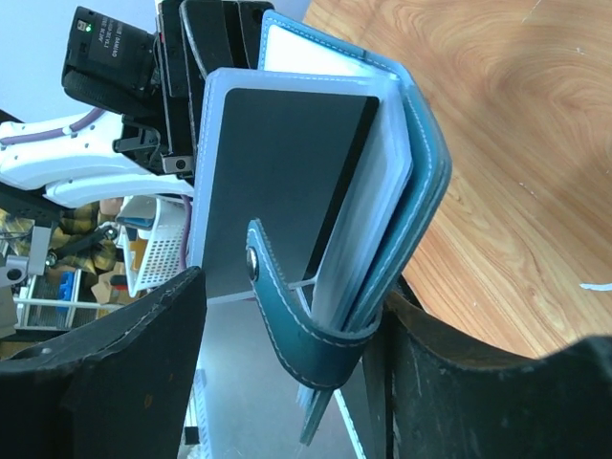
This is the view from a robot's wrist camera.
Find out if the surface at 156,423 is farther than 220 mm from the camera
no

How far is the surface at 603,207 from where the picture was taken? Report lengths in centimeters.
22.9 cm

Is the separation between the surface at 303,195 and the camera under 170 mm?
yes

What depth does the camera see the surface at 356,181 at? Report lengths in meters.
0.111 m

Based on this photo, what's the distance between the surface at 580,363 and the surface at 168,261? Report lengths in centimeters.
90.8 cm

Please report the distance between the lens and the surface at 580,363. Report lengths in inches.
1.5 in

